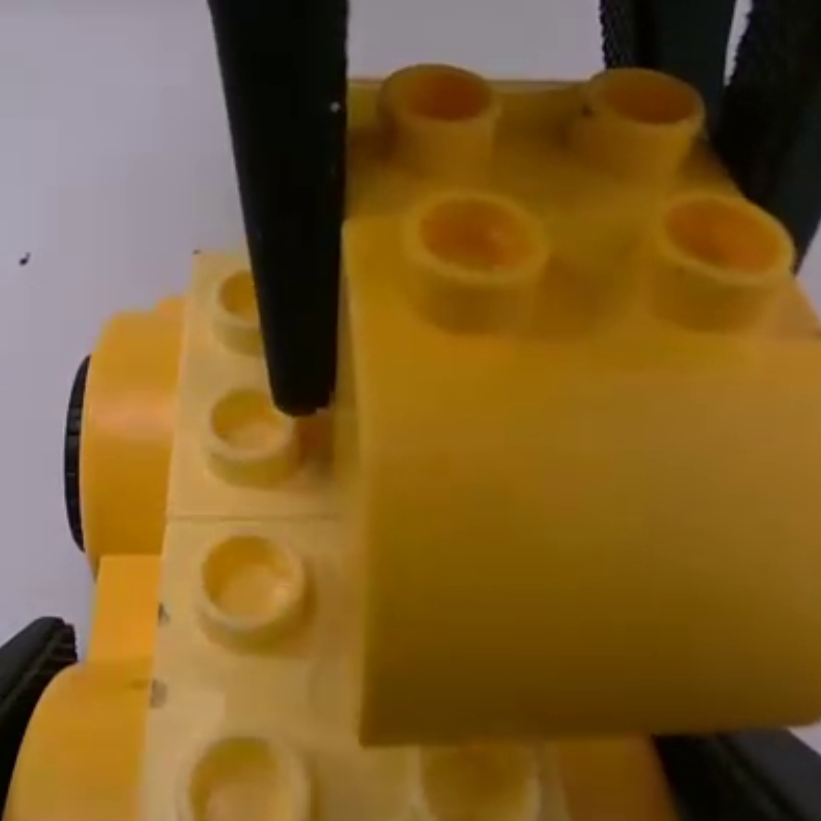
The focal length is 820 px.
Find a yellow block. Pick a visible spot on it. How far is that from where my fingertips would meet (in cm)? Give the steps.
Where the fingertips would meet: pixel (333, 661), depth ≈ 9.5 cm
Yellow block: pixel (605, 451), depth ≈ 5.0 cm
Ahead = object depth - fingertip depth = 5.0 - 9.5 = -4.5 cm
Right of the fingertips ≈ 1.6 cm
Down from the fingertips ≈ -2.9 cm
Total distance = √(ahead² + right² + down²) = √((-4.5)² + 1.6² + (-2.9)²) = 5.6 cm
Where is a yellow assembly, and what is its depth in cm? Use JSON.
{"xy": [571, 528], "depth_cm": 4.9}
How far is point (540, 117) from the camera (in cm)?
6.8
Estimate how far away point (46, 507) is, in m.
0.12
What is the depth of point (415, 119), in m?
0.06
